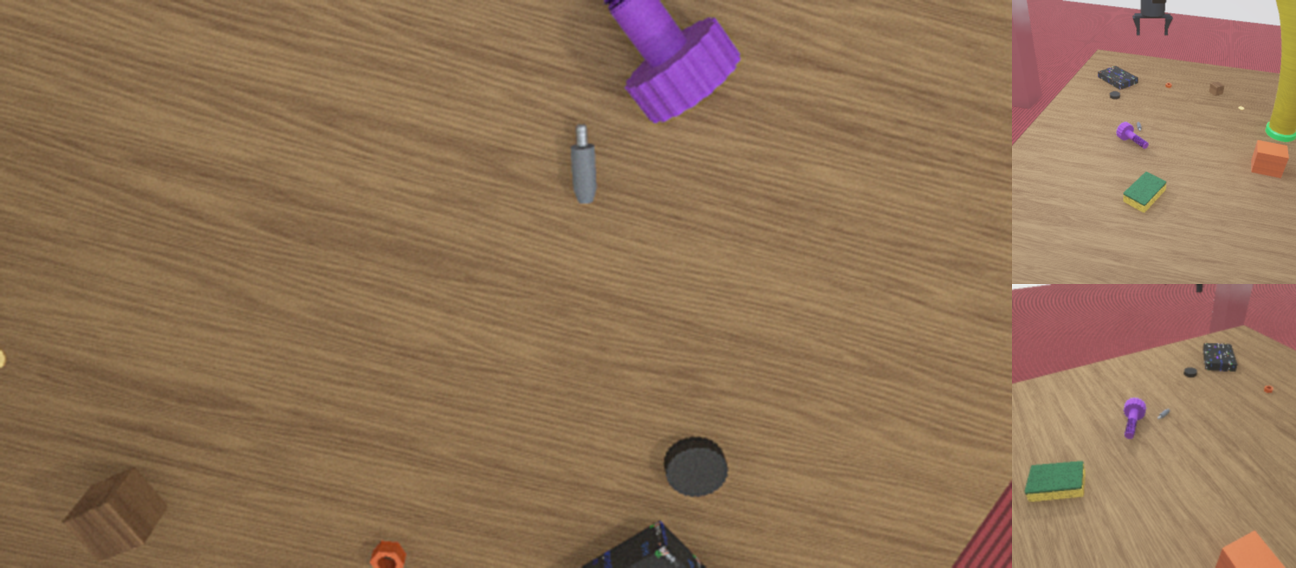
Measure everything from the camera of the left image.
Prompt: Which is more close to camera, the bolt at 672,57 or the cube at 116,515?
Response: The bolt.

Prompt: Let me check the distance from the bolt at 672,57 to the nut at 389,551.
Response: 34.8 centimeters.

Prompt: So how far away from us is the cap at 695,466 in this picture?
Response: 45.7 centimeters.

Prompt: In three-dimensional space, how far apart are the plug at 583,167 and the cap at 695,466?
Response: 19.5 centimeters.

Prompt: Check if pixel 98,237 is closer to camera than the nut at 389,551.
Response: Yep.

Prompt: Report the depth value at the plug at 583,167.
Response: 38.3 centimeters.

